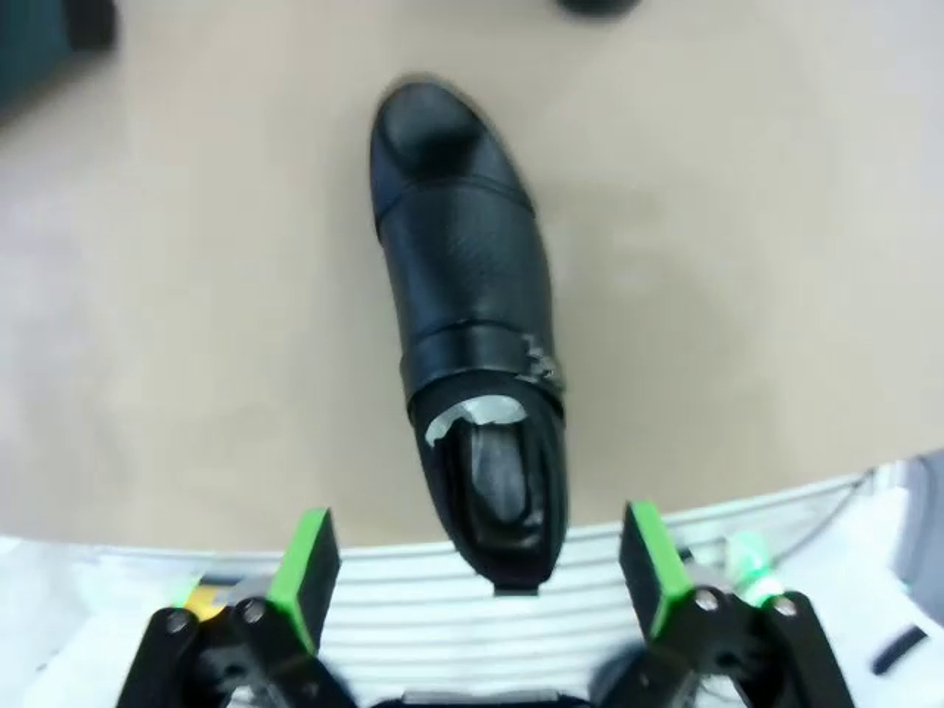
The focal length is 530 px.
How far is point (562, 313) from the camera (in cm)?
30.9
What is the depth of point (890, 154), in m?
0.27
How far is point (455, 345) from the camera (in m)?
0.23
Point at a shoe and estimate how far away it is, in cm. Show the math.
Location: (453, 213)
Endpoints: (403, 348), (551, 323)
Apparent span = sqrt((551 - 403)**2 + (348 - 323)**2) = 150 px
Physical span ~ 7.4 cm
Distance from the camera = focal length * physical span / apparent span = 530 * 7.4 / 150 = 26.1 cm
